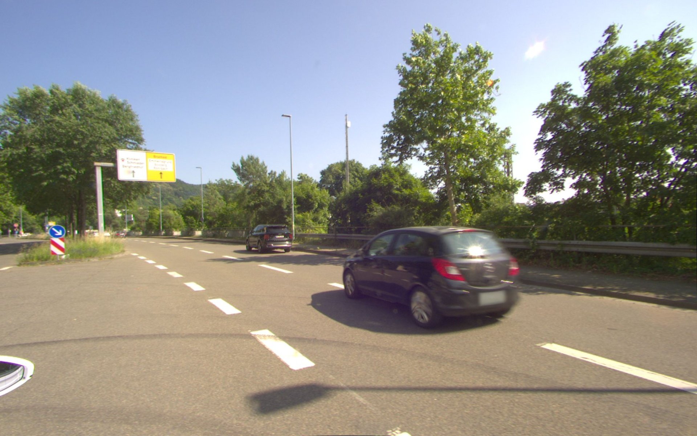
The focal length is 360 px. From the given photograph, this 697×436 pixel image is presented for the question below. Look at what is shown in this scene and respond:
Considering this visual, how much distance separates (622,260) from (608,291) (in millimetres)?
2776

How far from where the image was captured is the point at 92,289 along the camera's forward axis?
28.8ft

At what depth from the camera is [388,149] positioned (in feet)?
58.6

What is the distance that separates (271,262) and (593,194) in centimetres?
1234

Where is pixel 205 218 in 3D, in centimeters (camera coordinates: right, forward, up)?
(-2489, 6196, 106)

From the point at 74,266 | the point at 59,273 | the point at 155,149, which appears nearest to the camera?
the point at 59,273

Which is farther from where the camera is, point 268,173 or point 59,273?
point 268,173

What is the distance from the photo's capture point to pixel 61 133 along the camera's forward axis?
2724cm

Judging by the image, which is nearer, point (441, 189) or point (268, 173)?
point (441, 189)

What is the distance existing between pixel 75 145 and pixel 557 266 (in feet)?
114

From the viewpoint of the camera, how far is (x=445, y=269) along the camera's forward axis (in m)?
4.85

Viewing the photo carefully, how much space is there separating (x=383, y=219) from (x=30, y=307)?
49.7ft

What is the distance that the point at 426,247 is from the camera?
5.95m

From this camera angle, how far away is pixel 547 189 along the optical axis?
39.7 ft

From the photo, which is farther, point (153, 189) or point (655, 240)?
point (153, 189)

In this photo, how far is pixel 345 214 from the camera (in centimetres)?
2560

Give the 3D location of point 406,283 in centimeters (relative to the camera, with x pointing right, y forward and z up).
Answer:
(90, 561, -89)

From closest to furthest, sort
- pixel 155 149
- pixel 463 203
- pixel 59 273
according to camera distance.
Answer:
pixel 59 273
pixel 463 203
pixel 155 149

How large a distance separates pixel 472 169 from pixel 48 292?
56.8ft

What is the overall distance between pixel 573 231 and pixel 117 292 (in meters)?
12.6

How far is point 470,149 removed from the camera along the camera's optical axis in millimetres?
13902

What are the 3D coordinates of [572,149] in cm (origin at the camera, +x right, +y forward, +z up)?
(640, 1021, 207)

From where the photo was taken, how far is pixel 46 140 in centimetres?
2657
